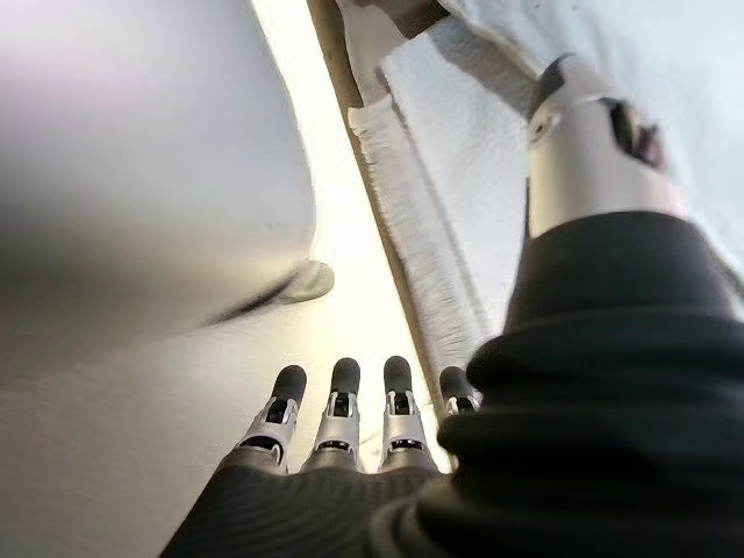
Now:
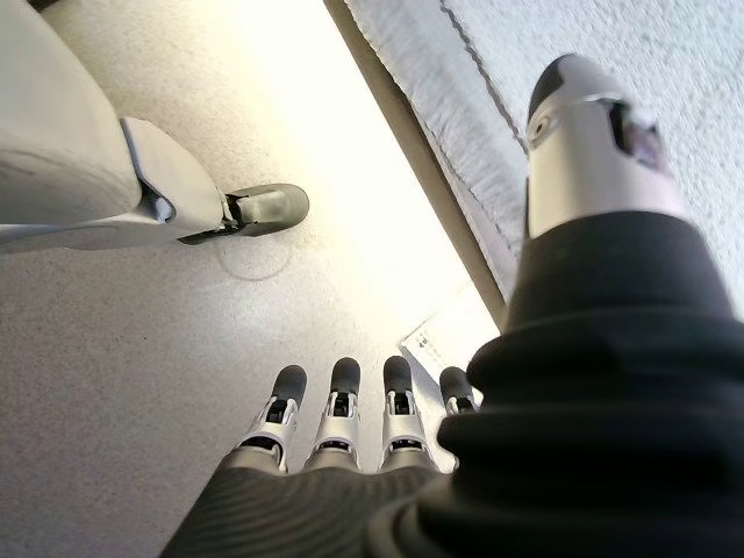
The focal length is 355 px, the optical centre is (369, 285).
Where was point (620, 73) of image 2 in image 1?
hidden
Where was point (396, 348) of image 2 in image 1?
hidden
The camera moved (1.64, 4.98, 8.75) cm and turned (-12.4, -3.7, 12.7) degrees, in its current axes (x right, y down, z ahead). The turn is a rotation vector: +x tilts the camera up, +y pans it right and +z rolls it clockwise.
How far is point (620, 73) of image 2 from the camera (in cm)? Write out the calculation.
In image 1: hidden, so can't triangulate
Depth ≈ 26.5 cm
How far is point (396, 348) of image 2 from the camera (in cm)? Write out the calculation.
In image 1: hidden, so can't triangulate
Depth ≈ 57.1 cm
